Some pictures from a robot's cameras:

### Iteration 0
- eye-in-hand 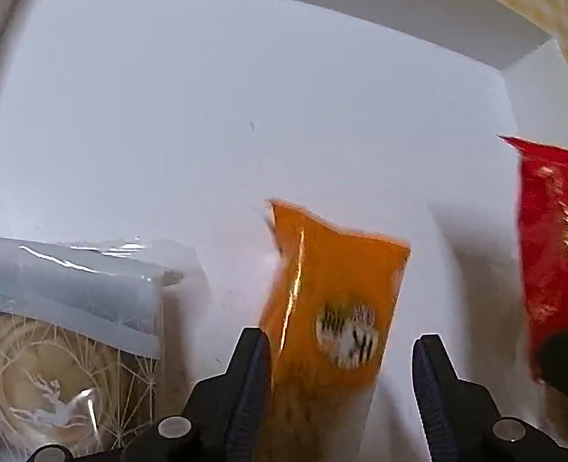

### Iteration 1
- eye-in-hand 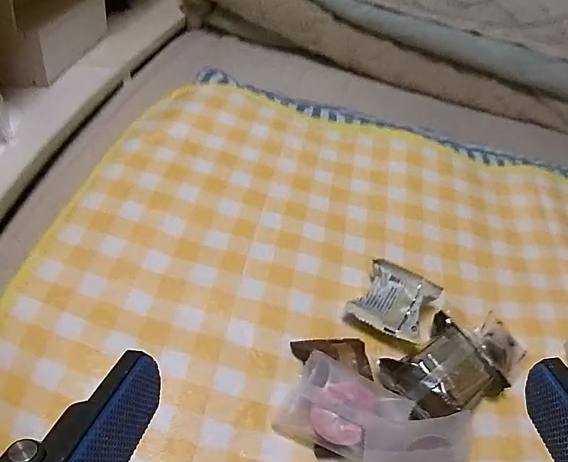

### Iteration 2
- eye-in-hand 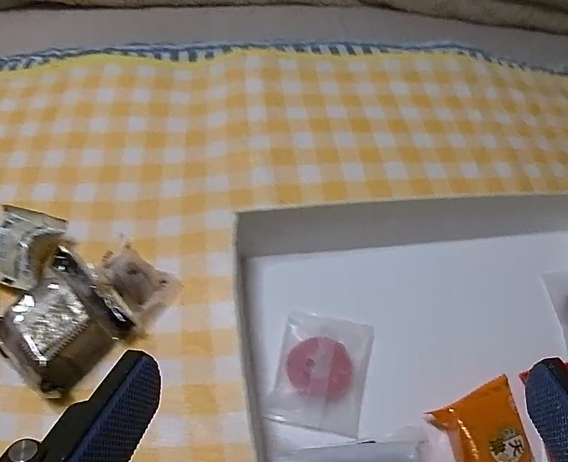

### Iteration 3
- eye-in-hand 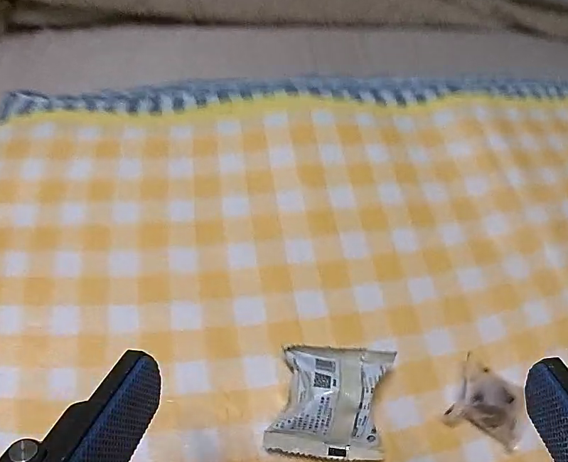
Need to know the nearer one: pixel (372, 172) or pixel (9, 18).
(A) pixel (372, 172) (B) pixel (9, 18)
A
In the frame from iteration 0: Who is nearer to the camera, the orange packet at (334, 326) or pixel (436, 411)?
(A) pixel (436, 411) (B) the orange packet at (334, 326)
A
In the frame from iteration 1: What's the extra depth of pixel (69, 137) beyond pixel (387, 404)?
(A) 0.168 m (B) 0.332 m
A
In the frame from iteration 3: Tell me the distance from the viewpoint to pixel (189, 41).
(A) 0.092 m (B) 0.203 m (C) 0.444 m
C
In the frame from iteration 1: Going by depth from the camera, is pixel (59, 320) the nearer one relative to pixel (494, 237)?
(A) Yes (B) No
A
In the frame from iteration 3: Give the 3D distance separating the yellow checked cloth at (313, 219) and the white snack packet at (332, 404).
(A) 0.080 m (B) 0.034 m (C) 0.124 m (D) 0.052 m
C
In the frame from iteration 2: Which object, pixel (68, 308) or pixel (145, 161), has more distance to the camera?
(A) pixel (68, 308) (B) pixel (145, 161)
B
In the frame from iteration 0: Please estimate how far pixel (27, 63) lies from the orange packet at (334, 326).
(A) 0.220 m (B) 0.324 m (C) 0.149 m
C
